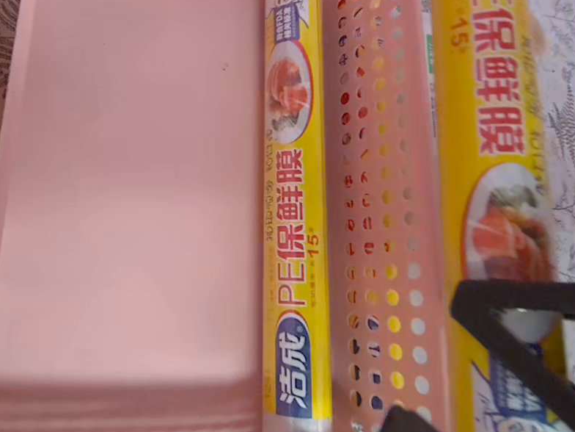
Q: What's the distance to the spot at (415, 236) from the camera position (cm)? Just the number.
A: 33.5
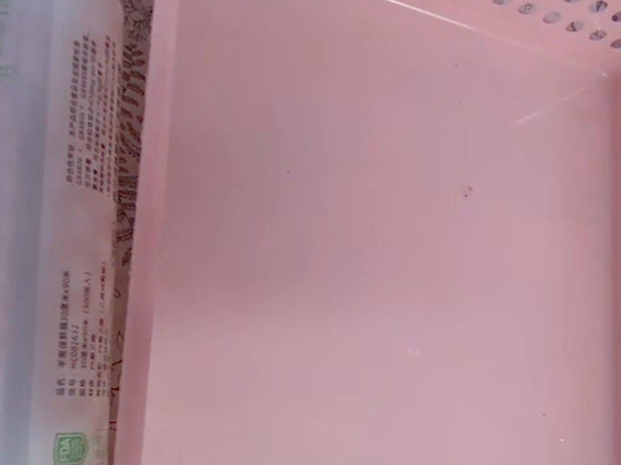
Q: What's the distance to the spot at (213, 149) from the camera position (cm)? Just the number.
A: 25.8
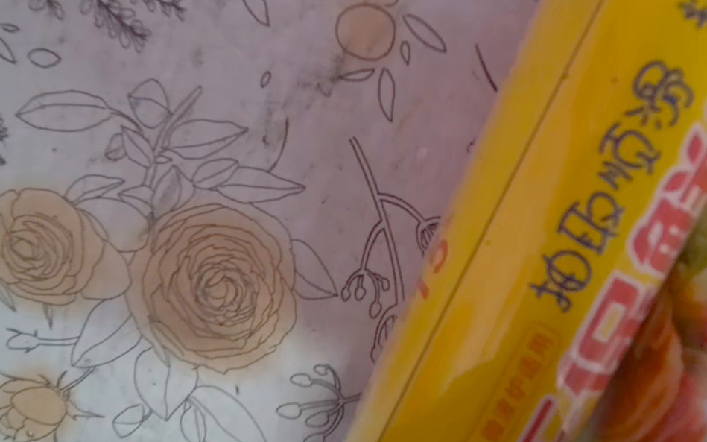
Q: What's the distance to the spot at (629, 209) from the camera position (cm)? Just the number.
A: 7.1
